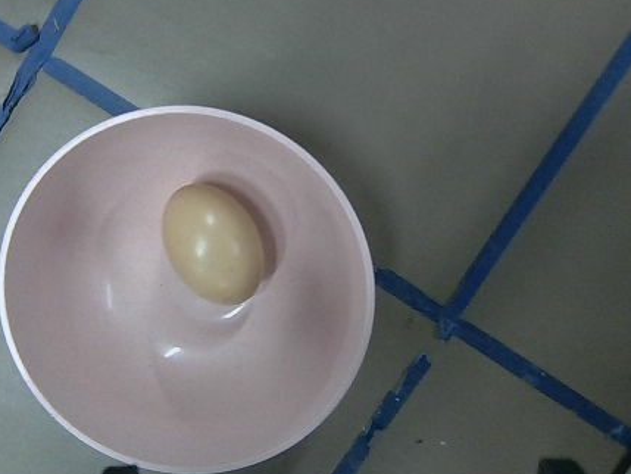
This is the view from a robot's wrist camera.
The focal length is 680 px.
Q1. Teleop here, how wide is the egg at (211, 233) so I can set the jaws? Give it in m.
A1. 0.055

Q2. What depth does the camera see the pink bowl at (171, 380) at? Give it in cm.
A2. 30.5

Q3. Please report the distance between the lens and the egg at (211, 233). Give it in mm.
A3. 298

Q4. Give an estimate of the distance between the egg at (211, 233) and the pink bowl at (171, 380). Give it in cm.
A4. 6.9

